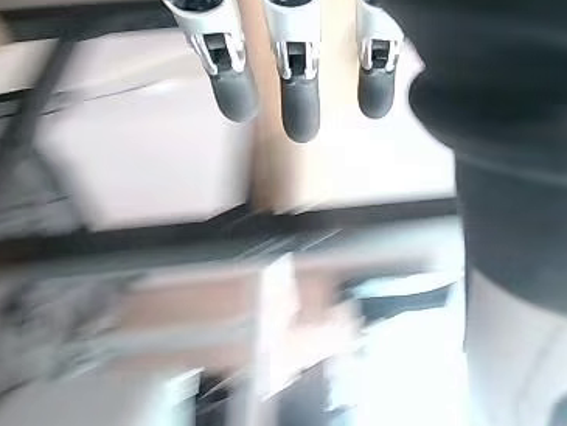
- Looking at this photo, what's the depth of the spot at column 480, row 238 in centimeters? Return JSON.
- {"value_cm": 7.4}
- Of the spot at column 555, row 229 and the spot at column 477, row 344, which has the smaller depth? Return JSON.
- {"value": "spot at column 555, row 229"}
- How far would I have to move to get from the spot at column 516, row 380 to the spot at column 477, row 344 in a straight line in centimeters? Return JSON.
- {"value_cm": 0.8}
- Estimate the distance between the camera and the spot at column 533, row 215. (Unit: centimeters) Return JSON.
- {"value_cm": 6.1}
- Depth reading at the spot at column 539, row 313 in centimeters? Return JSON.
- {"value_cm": 6.9}
